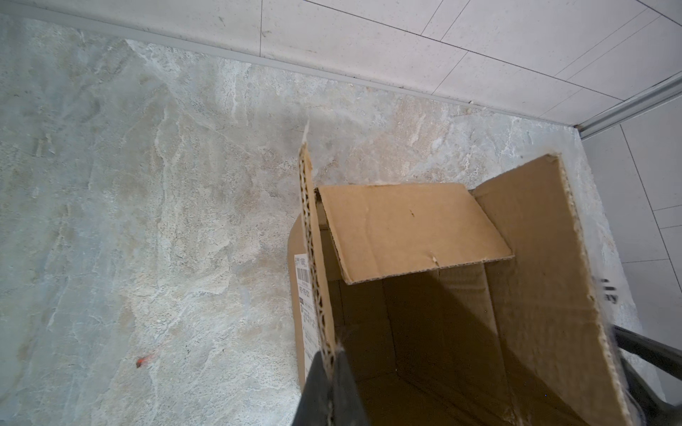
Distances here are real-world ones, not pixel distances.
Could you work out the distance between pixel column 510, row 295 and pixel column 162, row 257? My estimate is 31.7 centimetres.
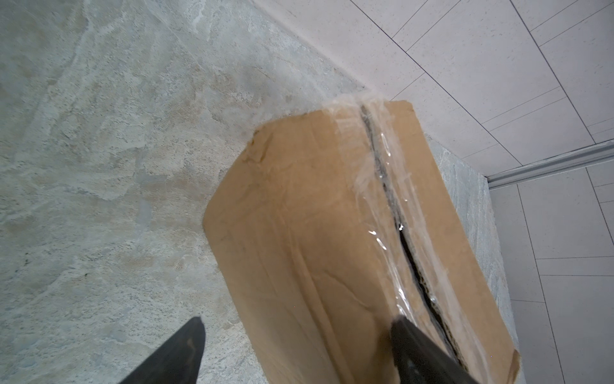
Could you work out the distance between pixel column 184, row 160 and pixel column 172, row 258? My estimate is 9.0 centimetres.
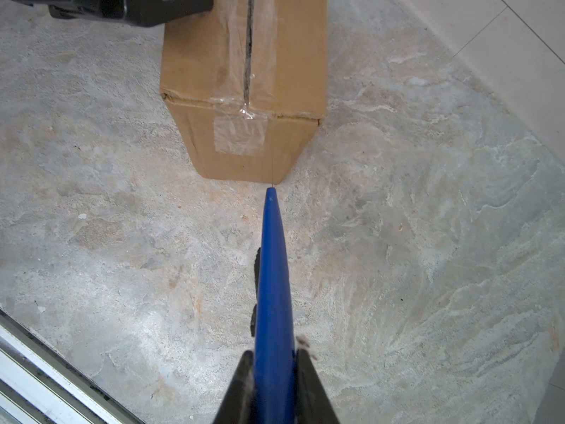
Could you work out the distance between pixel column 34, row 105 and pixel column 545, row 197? My estimate is 80.4 centimetres.
